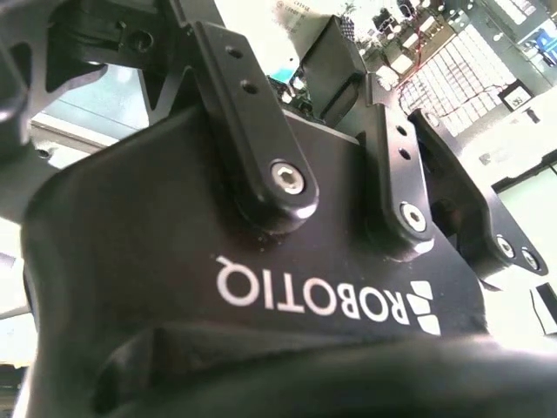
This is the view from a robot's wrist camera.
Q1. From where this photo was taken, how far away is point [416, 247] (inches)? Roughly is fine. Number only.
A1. 3

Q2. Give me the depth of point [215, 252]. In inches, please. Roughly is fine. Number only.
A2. 3

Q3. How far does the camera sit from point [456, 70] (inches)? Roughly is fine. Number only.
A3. 11

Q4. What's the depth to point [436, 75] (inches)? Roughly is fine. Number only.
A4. 12

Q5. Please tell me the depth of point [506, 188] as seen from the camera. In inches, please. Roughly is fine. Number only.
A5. 67

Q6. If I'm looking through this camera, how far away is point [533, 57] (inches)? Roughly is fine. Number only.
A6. 9

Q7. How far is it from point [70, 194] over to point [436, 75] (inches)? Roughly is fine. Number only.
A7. 13

